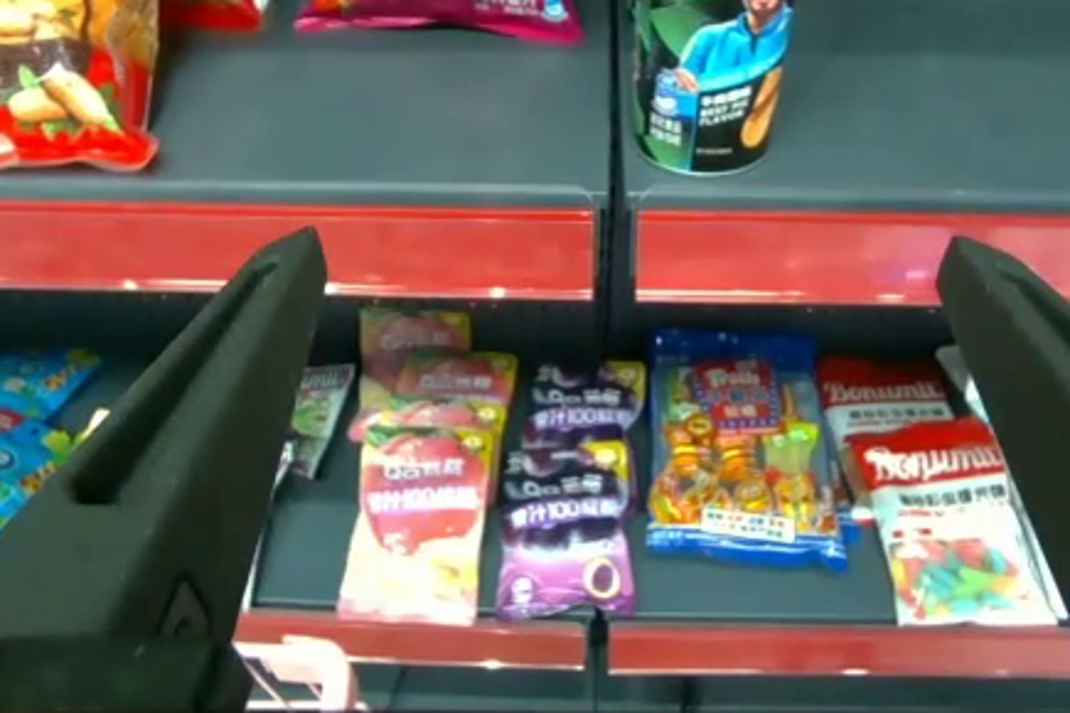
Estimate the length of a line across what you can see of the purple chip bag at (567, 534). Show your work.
Actual size ≈ 10.1 cm
Opposite edges: (503, 534), (623, 534)
Size in pixels = 623 - 503 = 120 px
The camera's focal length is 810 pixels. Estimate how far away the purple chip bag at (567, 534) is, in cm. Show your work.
Depth = focal length · actual size / size in pixels = 810 · 10.1 / 120 = 68.2 cm
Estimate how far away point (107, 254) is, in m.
0.37
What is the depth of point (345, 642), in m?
0.66
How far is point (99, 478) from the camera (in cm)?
8.0
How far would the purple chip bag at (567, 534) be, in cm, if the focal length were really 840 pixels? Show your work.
Depth = focal length · actual size / size in pixels = 840 · 10.1 / 120 = 70.7 cm
